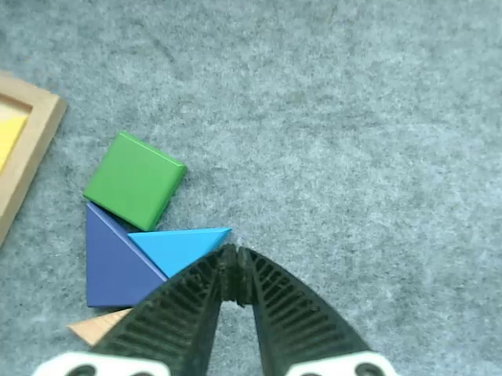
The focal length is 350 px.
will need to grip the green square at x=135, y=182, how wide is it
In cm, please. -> Best guess: 3.6 centimetres.
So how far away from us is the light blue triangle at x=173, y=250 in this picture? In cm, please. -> Around 15.5 centimetres.
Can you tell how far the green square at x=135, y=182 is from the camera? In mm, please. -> It's roughly 161 millimetres from the lens.
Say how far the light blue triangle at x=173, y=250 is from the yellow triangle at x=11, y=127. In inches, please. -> Approximately 3.8 inches.
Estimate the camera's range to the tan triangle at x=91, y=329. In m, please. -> Approximately 0.153 metres.
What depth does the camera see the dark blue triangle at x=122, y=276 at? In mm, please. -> I'd say 155 millimetres.
